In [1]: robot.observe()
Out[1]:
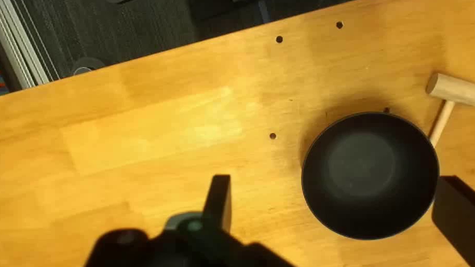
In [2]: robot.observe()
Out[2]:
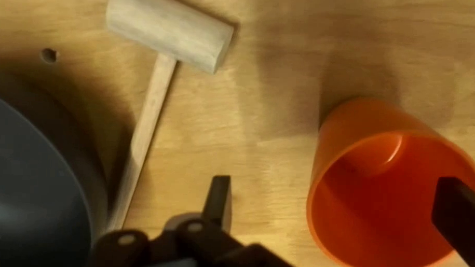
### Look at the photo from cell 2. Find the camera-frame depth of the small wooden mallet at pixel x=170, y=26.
21.1 cm.

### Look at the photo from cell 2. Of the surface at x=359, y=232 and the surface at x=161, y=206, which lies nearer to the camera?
The surface at x=359, y=232.

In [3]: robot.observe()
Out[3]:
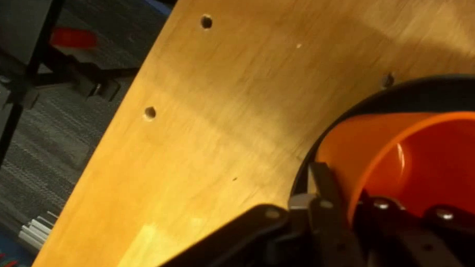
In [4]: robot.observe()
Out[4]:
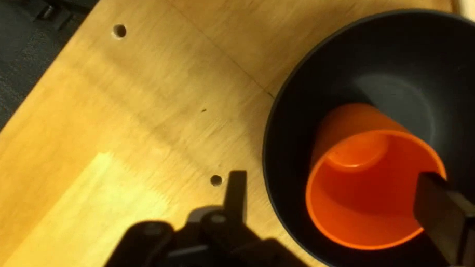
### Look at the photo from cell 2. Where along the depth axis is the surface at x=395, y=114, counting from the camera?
18.5 cm.

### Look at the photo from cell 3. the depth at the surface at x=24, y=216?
140.5 cm.

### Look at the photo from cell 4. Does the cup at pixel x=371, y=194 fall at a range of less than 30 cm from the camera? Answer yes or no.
Yes.

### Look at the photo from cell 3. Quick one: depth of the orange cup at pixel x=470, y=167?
17.4 cm.

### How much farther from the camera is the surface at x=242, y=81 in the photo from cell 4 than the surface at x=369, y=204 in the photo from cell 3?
17.3 cm.

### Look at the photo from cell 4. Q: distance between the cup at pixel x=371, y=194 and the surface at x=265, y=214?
9.8 cm.

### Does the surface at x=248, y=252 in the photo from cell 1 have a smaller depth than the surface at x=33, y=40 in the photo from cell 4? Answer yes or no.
Yes.

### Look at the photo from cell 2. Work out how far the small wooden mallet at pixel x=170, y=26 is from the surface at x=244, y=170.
11.1 cm.

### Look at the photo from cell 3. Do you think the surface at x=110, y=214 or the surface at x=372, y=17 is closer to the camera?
The surface at x=372, y=17.

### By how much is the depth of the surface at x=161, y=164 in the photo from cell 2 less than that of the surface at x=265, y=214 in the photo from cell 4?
4.2 cm.

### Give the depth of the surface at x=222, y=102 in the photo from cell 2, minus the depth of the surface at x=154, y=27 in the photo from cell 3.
-88.9 cm.

